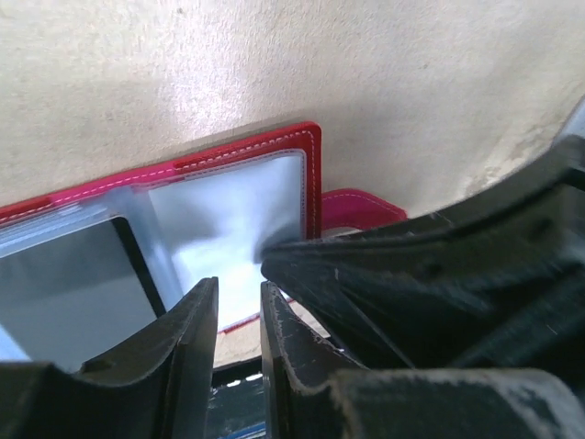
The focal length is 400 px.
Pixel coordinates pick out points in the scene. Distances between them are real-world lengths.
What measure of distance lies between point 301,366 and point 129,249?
103mm

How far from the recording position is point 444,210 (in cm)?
14.4

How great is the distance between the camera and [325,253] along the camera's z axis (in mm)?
157

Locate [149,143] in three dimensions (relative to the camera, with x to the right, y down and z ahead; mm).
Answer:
(-50, -27, 135)

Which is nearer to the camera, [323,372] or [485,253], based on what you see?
[323,372]

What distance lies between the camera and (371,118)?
174mm

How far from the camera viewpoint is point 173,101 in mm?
130

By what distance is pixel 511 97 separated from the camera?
20.7 cm

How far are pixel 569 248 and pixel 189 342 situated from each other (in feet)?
0.28

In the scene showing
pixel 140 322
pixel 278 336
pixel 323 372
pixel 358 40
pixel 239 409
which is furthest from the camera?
pixel 239 409

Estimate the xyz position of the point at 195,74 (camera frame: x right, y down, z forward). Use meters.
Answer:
(-0.033, -0.048, 0.129)

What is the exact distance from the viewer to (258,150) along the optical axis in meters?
0.15

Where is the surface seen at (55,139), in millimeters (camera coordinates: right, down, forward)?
(-76, -26, 119)

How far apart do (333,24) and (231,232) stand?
0.292 ft

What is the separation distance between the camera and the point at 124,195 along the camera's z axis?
137 mm

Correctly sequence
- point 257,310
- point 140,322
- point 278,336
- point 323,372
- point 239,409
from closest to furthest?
point 323,372 < point 278,336 < point 140,322 < point 257,310 < point 239,409

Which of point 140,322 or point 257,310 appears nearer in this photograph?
point 140,322

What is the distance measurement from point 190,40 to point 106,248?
0.266 feet

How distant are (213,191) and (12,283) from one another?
8.2 cm

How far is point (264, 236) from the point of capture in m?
0.18

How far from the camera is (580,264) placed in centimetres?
9.2
